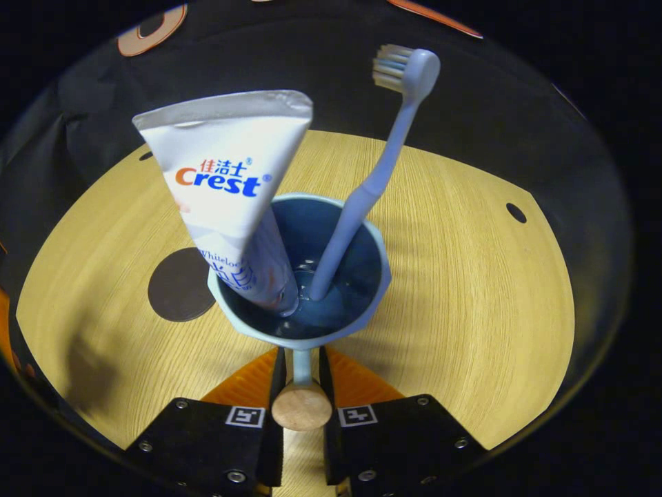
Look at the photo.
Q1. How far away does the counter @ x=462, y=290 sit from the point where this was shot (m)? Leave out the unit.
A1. 0.227

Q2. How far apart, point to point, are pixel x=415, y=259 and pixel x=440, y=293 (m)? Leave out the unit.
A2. 0.053

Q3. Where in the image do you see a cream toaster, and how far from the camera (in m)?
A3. No cream toaster in view.

